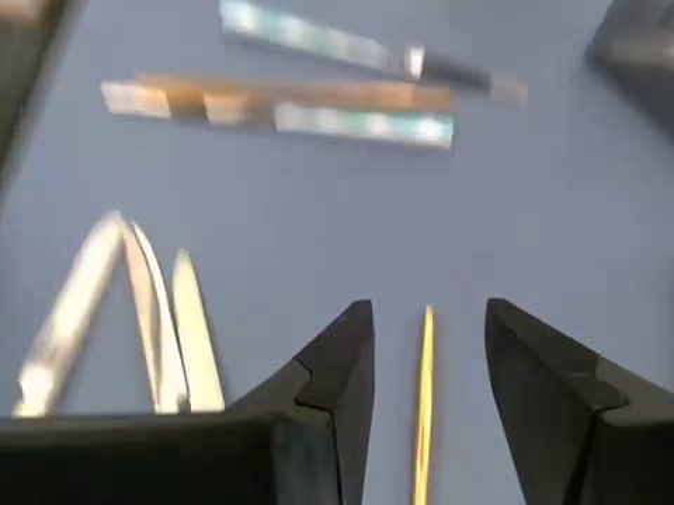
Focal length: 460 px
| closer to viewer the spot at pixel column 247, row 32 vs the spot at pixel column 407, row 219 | spot at pixel column 407, row 219 |
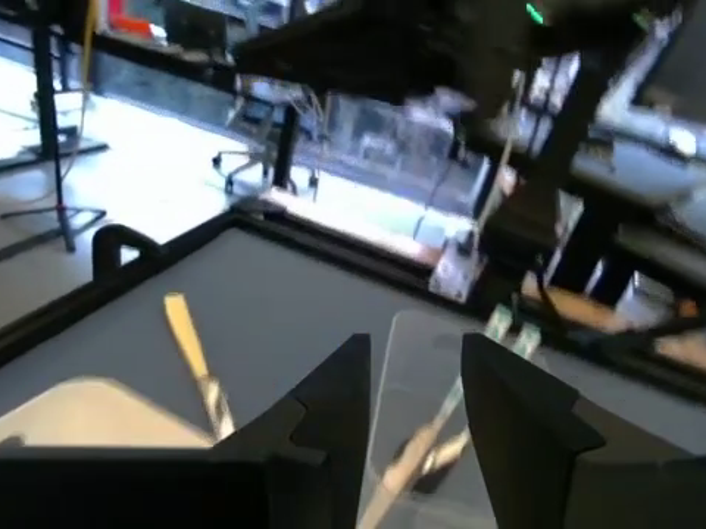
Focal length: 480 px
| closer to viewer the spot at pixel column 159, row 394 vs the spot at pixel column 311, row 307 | spot at pixel column 159, row 394 |
